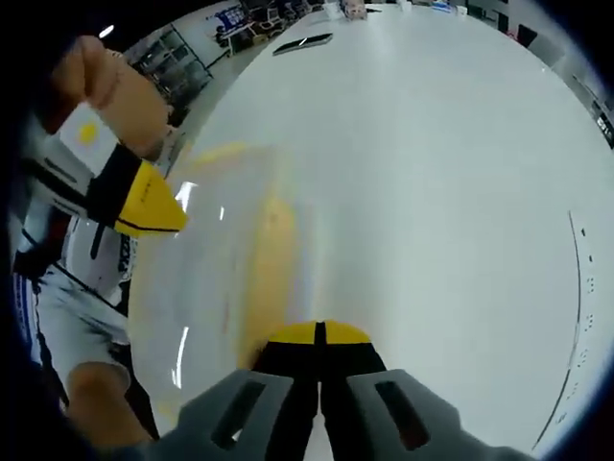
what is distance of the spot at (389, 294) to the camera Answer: 132 millimeters
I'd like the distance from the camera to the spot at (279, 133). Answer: 225 millimeters
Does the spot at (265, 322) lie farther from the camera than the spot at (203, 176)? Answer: no
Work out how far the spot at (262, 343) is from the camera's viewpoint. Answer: 152 millimeters
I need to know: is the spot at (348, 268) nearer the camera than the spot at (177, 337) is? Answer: yes
